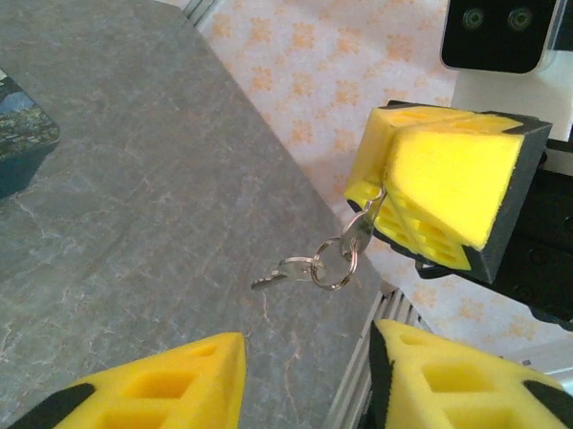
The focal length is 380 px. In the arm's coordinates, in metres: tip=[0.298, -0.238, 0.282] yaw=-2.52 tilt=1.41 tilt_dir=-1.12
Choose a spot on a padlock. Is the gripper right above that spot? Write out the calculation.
Padlock: at (362, 225)
Where the gripper would land: below the picture
Offset right in the picture: about -0.001 m
Offset up in the picture: about 0.025 m
Picture right, in the arm's axes = (cos(yaw), sin(yaw)) = (cos(-2.52), sin(-2.52)) = (-0.813, -0.582)
Picture up, in the arm's axes = (-sin(yaw), cos(yaw)) = (0.582, -0.813)
Move = offset right * picture right + offset up * picture up = -0.001 * (-0.813, -0.582) + 0.025 * (0.582, -0.813) = (0.015, -0.020) m
Goal = tip + move = (0.298, -0.238) + (0.015, -0.020) = (0.313, -0.258) m
Distance to move = sqrt(0.015^2 + (-0.020)^2) = 0.025 m
Lined up (within 0.02 m)? 0.025 >= 0.02, so no
